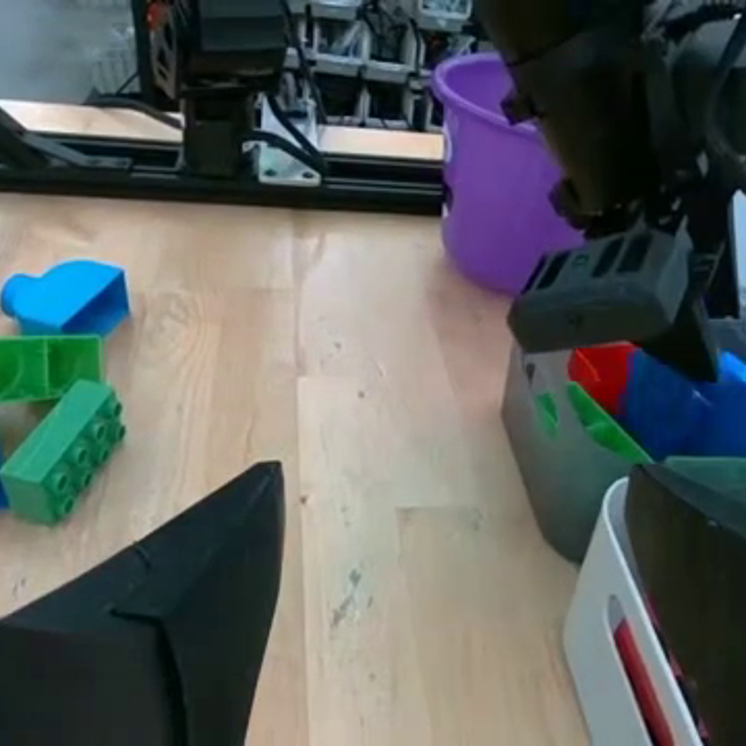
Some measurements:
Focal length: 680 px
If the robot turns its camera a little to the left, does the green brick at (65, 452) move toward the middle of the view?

Yes.

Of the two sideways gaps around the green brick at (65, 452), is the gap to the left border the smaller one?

Yes.

